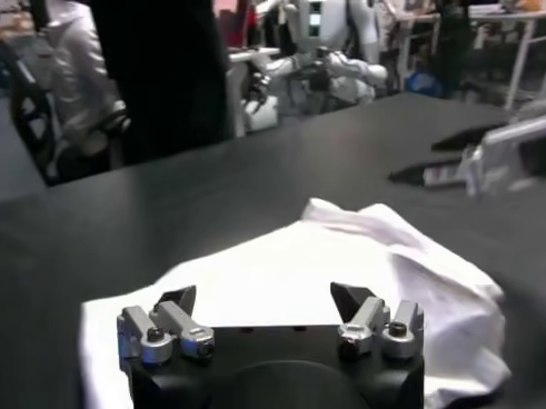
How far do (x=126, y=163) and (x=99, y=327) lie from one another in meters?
1.301

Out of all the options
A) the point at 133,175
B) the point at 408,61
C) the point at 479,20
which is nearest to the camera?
the point at 133,175

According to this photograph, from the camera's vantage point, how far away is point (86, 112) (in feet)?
4.748

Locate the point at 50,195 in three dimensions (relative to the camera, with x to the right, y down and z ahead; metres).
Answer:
(-0.325, -0.014, 0.512)

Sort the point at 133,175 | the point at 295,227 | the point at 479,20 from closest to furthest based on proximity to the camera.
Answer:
the point at 295,227
the point at 133,175
the point at 479,20

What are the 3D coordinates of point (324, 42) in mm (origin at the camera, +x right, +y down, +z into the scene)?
(261, -835, 1903)

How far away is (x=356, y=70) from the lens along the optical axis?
66.83 inches

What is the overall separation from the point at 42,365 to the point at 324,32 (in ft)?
6.401

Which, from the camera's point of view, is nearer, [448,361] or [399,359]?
[399,359]

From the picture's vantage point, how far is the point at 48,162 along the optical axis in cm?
151.2

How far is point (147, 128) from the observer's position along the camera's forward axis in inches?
43.45

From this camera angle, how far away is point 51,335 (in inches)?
11.57

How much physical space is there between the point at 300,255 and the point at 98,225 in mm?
256

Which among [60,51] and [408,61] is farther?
[408,61]

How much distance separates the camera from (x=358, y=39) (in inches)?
73.54

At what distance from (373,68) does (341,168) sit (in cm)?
145.6

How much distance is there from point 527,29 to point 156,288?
349.2 cm

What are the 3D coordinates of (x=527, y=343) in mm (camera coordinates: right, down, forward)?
(185, 102, 275)

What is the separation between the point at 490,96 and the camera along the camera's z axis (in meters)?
3.306

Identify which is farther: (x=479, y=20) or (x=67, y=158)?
(x=479, y=20)

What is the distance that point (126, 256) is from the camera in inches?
15.05

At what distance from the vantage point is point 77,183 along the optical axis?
53.6cm

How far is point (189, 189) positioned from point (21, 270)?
223 mm
